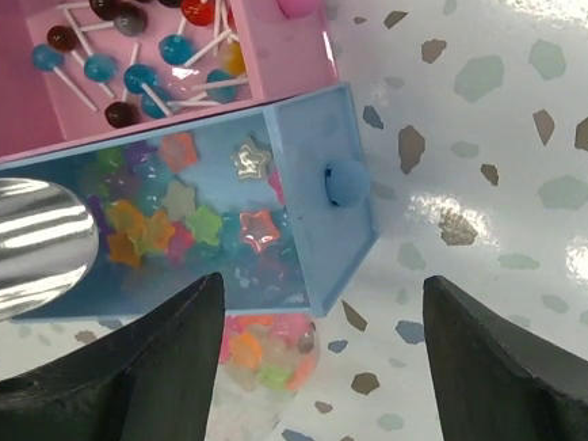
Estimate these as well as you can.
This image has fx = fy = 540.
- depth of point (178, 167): 27 centimetres
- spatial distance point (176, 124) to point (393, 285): 13 centimetres
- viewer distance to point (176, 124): 19 centimetres
